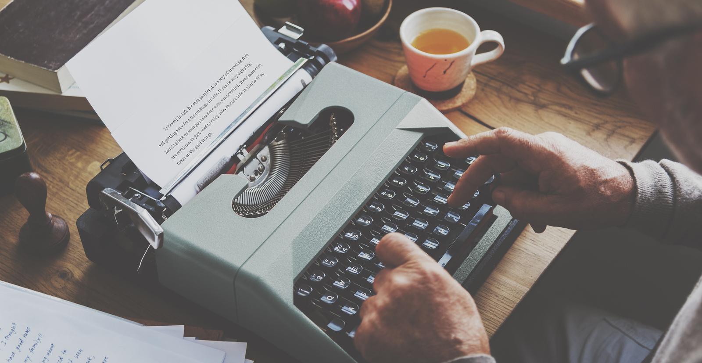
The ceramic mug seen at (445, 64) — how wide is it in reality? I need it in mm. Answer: 111 millimetres
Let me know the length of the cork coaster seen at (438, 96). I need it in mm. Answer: 95 millimetres
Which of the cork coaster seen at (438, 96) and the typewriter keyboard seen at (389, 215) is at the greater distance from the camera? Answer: the cork coaster
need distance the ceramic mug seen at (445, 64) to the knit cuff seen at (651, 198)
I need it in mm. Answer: 269 millimetres
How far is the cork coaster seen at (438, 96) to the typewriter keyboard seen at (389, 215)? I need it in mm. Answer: 225 millimetres
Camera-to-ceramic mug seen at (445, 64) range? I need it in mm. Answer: 1001 millimetres
